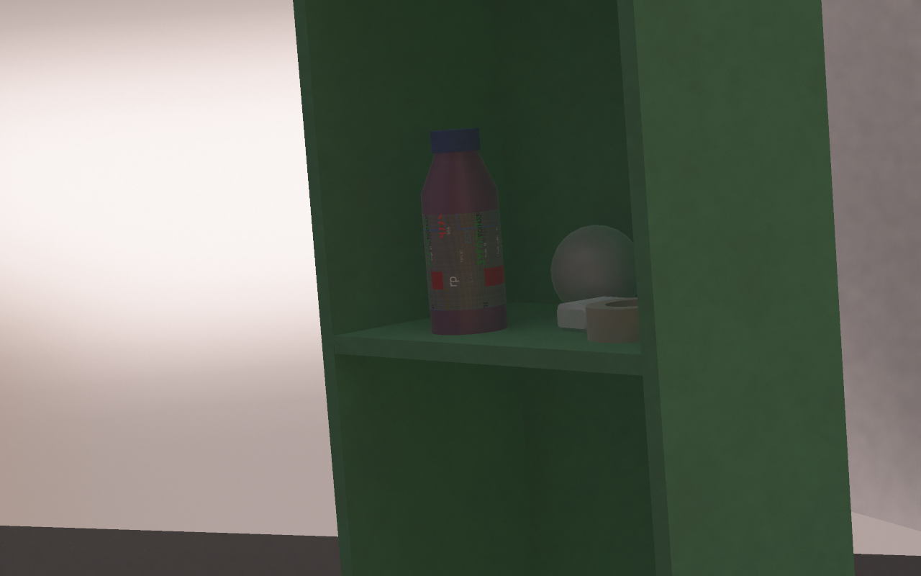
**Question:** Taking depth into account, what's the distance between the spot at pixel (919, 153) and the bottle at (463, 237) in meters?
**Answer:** 4.96 m

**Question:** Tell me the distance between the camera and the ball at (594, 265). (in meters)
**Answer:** 1.24 m

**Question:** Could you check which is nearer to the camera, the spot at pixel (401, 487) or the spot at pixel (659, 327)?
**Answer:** the spot at pixel (659, 327)

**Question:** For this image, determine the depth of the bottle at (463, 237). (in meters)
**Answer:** 1.23 m

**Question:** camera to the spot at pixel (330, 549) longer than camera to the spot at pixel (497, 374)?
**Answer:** yep

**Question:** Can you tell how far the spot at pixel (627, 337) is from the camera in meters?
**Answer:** 1.14 m

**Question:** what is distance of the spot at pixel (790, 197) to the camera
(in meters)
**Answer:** 1.16 m

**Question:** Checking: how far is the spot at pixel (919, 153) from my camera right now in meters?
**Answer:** 5.99 m

